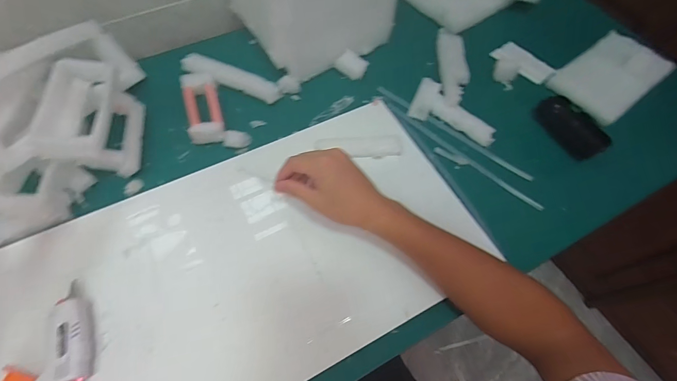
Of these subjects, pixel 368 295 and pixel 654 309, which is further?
pixel 654 309

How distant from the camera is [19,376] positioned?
0.339 m

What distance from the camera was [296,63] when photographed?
0.538 m

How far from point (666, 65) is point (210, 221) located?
2.455 feet

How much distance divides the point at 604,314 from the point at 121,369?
4.495 feet

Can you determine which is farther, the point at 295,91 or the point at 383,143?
the point at 295,91

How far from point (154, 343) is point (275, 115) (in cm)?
34.1

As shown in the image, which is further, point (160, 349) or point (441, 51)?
point (441, 51)

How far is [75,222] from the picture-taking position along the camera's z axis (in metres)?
0.427

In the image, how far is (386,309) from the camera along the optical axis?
38.6 cm

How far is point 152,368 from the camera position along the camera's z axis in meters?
0.357

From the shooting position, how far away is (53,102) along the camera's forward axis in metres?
0.421

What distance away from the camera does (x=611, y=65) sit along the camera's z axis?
535mm

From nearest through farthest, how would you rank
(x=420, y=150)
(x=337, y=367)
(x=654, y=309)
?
(x=337, y=367)
(x=420, y=150)
(x=654, y=309)

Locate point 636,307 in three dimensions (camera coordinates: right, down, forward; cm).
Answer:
(89.8, 35.2, 99.9)

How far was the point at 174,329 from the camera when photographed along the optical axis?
0.374 metres

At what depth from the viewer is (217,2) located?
618mm

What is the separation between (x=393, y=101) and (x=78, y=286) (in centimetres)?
48.0

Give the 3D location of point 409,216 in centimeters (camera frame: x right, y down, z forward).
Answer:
(8.1, 3.0, 38.5)

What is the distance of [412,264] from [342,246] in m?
0.084

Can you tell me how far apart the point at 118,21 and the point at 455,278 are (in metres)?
0.641

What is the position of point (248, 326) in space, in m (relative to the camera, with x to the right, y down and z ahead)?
(-0.099, 0.150, 0.375)

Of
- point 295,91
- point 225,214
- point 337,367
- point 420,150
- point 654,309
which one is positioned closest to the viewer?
point 337,367
